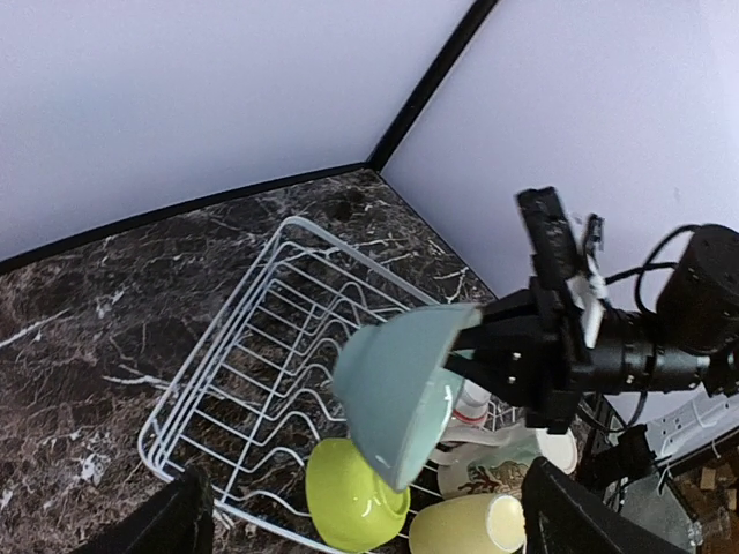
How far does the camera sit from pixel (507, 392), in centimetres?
That's 24.5 cm.
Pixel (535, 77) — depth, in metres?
The depth is 0.628 m.
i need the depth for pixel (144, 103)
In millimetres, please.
It's 362 mm away.
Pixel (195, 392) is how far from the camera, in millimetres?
About 371 mm.
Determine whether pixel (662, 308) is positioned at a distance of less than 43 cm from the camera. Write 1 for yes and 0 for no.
1
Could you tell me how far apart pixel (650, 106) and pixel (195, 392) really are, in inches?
Looks like 31.6 in.
